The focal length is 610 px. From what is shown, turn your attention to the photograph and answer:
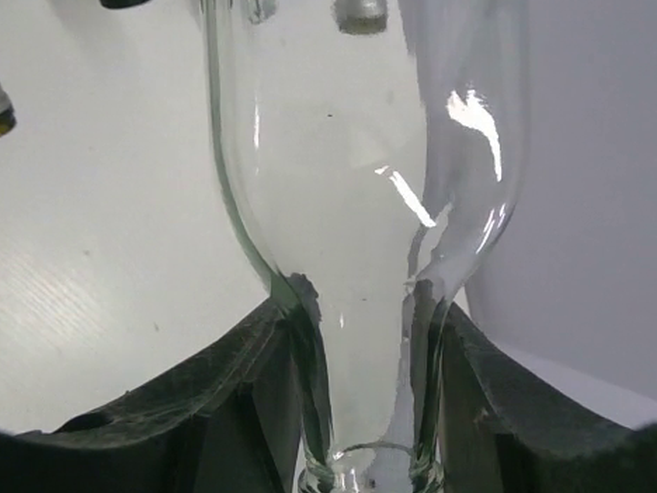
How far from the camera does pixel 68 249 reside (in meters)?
0.406

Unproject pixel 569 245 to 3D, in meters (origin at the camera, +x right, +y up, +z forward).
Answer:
(0.327, 0.002, 0.798)

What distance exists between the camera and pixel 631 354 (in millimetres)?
897

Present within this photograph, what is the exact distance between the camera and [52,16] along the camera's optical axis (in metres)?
0.358

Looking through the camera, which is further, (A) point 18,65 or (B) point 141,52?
(B) point 141,52

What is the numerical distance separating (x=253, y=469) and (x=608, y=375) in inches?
40.08

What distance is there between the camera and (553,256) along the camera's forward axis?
0.838 meters

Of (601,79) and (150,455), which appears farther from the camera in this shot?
(601,79)

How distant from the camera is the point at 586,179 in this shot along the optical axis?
2.282 feet

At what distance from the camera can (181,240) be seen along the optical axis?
1.566ft

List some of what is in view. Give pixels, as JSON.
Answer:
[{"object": "clear glass wine bottle", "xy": [368, 166]}]

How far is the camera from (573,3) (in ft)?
1.788

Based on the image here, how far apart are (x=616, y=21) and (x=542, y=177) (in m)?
0.240

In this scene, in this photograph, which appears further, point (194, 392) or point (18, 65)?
point (18, 65)

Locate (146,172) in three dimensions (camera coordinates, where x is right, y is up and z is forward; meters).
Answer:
(-0.125, 0.052, 0.436)

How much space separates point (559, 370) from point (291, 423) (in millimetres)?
1021

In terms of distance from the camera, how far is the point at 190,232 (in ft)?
1.581

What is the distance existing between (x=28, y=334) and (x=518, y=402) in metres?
0.387
